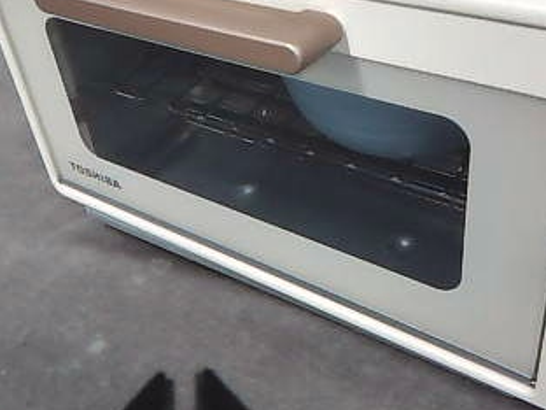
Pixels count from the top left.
Question: How far away from the viewer does the door handle seen at (193, 18) sit?
[A] 0.29 m [B] 0.15 m
Answer: [A]

Question: What depth does the camera see the surface at (98, 6) at?
[A] 0.32 m [B] 0.15 m
Answer: [A]

Question: Camera-to-surface at (538, 286) range?
[A] 0.31 m [B] 0.18 m
Answer: [A]

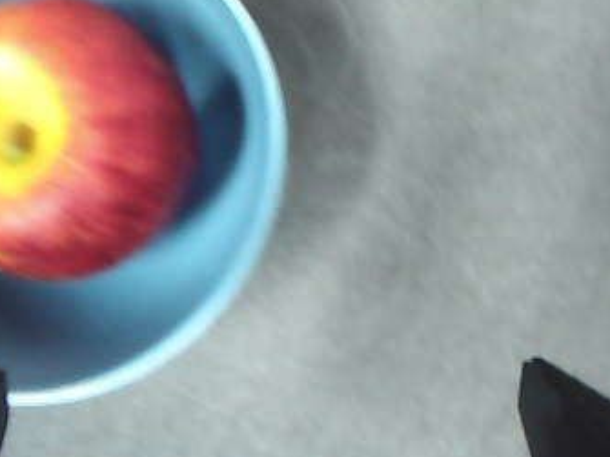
Question: How far away from the viewer does the blue bowl seen at (215, 102) sit?
[A] 0.24 m [B] 0.11 m
Answer: [A]

Question: What depth does the camera see the surface at (317, 182) at?
[A] 0.24 m [B] 0.38 m
Answer: [A]

Question: Camera-to-surface at (203, 301) range?
[A] 0.60 m [B] 0.19 m [C] 0.34 m [D] 0.11 m
Answer: [B]

